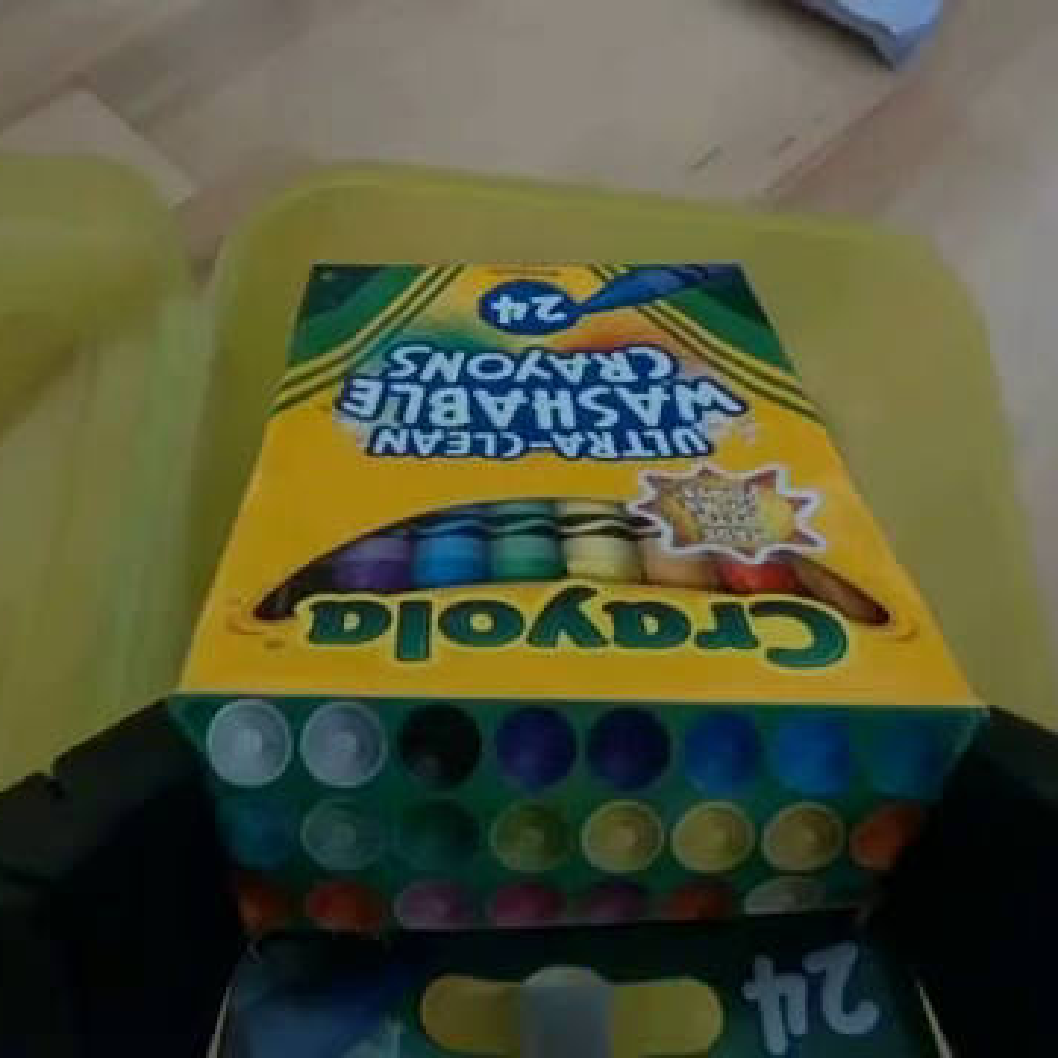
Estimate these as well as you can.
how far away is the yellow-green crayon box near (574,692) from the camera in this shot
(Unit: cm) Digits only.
8
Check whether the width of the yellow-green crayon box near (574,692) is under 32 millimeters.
No.
